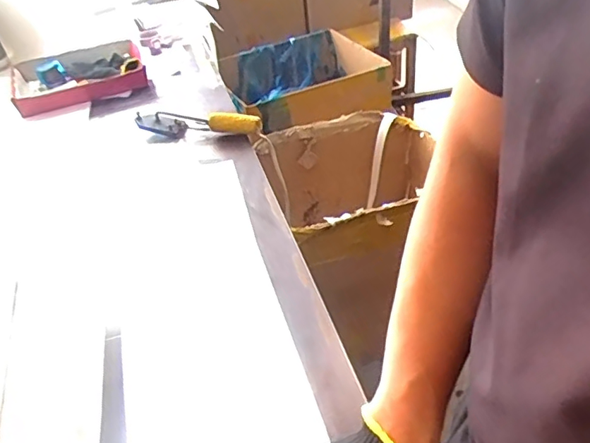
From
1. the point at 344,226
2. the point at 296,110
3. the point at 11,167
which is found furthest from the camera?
the point at 296,110

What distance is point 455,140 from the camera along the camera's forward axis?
0.386m

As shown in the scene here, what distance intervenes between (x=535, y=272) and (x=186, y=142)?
87.7 centimetres

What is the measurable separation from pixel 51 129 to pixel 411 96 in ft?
4.899

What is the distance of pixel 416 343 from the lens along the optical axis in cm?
41.5

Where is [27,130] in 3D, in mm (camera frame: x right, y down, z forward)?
(-671, -227, 1304)

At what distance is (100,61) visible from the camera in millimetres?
1320

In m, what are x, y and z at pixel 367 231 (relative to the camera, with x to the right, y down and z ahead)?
(0.168, 0.022, 1.206)

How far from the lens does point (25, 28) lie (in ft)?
4.452

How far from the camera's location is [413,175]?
5.343 feet

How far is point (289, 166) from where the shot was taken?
1.494m

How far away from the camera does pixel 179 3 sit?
61.31 inches

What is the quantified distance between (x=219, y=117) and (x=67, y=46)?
94.0 centimetres

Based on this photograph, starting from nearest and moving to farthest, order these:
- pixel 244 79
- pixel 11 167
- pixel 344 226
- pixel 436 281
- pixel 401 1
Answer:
pixel 436 281
pixel 344 226
pixel 11 167
pixel 244 79
pixel 401 1

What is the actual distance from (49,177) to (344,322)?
0.873 metres

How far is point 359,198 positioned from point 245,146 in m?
0.790

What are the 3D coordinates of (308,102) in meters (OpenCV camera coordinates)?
(0.042, -0.366, 1.601)

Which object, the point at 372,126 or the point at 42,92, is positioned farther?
the point at 372,126

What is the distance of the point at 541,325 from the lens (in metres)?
0.277

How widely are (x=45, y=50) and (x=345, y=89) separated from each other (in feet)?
3.050

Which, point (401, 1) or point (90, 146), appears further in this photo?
point (401, 1)

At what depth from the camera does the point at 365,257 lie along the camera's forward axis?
123.3cm
